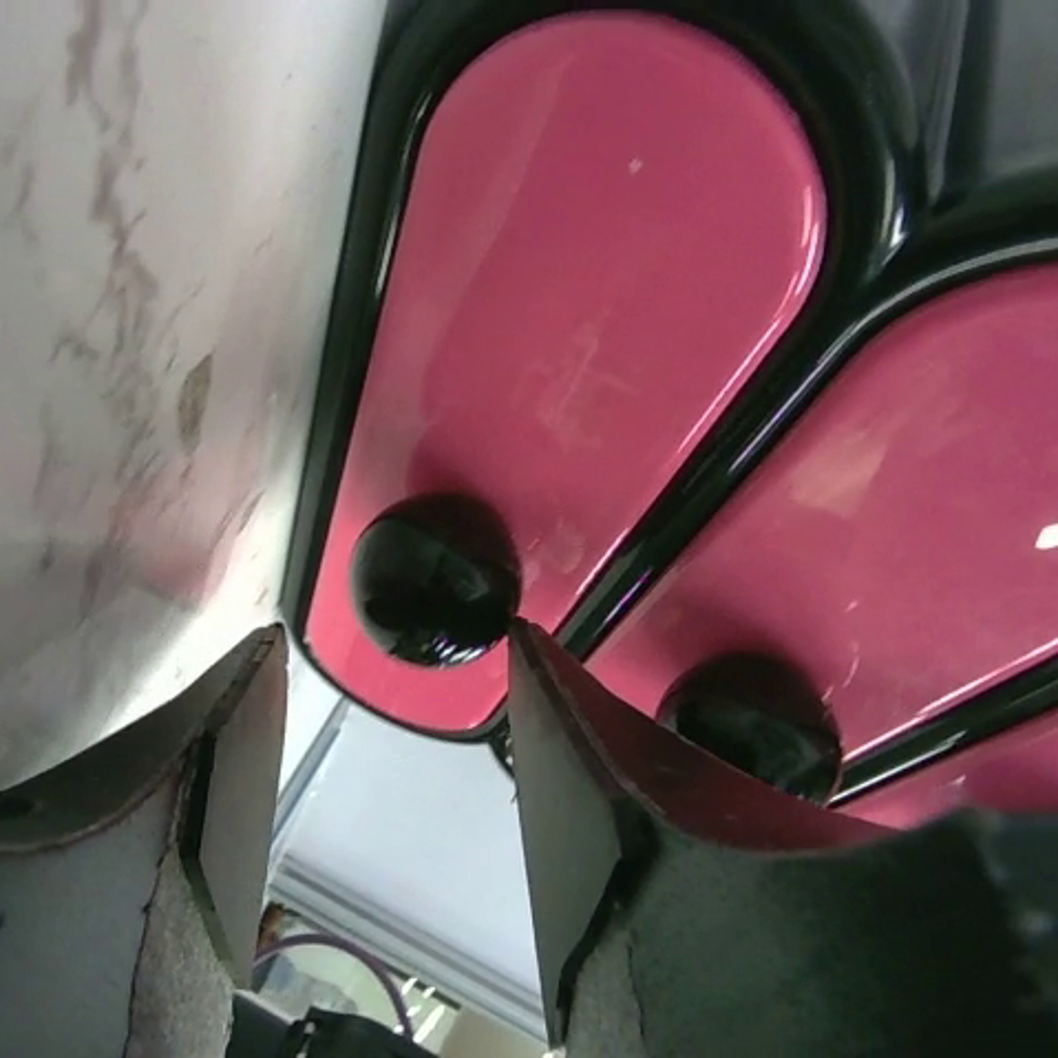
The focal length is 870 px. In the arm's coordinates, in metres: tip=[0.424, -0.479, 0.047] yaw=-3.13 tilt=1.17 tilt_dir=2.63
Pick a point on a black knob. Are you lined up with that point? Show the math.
Black knob: pixel (431, 564)
Going straight down, the gripper lands at: (394, 642)
Error right in the image: about 0.014 m
Error up in the image: about 0.009 m
Image right, in the arm's axes = (cos(yaw), sin(yaw)) = (cos(-3.13), sin(-3.13)) = (-1.000, -0.012)
Image up, in the arm's axes = (-sin(yaw), cos(yaw)) = (0.012, -1.000)
Move = error right * image right + error up * image up = 0.014 * (-1.000, -0.012) + 0.009 * (0.012, -1.000) = (-0.014, -0.009) m
Target = tip + move = (0.424, -0.479) + (-0.014, -0.009) = (0.410, -0.488) m
Distance to move = sqrt((-0.014)^2 + (-0.009)^2) = 0.017 m
Lined up (within 0.02 m)? 0.017 < 0.02, so yes
